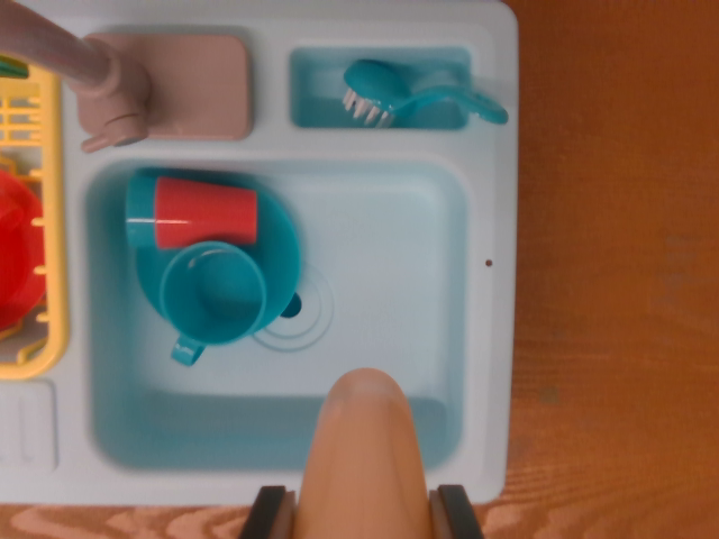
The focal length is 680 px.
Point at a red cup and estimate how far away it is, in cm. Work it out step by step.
Position in the image: (202, 213)
Edge pixels: (154, 213), (257, 213)
Apparent span = 257 - 154 = 103 px
Physical span ≈ 5.5 cm
Distance from the camera = focal length · physical span / apparent span = 680 · 5.5 / 103 = 36.3 cm
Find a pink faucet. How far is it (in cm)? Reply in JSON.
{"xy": [124, 83], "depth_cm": 30.1}
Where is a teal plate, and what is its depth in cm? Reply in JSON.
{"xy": [287, 241], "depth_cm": 41.0}
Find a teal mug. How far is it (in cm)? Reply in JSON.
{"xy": [212, 295], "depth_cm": 42.0}
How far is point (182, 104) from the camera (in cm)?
33.6
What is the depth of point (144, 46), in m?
0.33
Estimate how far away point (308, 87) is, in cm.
38.5
